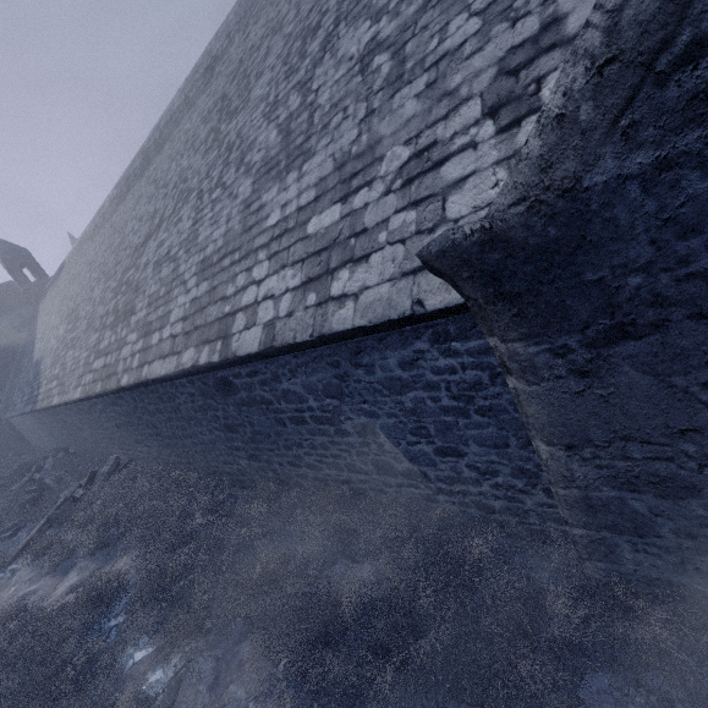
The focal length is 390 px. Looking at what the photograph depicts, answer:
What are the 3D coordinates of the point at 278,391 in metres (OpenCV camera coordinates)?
(-0.98, 0.49, 5.12)

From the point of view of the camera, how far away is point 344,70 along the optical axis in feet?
15.2

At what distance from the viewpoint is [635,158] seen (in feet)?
5.24

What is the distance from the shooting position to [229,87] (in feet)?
27.3

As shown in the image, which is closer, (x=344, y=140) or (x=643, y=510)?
(x=643, y=510)

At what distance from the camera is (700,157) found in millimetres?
1494

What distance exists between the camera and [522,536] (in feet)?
13.0

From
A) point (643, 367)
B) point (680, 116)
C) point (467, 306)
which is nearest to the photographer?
point (680, 116)

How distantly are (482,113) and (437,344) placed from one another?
1.79m

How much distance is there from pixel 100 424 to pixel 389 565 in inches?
441

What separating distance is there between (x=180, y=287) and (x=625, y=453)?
22.5 feet

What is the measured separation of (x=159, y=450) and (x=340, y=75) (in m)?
9.16

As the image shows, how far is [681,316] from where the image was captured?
1.81m

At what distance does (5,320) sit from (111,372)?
99.7 ft

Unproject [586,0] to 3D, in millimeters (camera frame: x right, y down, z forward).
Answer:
(1525, -2315, 2515)

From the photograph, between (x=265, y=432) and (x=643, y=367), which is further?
(x=265, y=432)

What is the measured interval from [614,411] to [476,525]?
102 inches

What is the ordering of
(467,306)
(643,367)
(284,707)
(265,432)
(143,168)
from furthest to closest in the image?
(143,168) > (265,432) > (284,707) > (467,306) > (643,367)

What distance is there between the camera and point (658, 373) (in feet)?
6.55

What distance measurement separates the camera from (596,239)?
5.98 ft

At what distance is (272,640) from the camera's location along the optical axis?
13.8 feet

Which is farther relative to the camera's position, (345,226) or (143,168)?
(143,168)

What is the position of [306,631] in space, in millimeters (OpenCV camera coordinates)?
(-468, 2764, 3911)
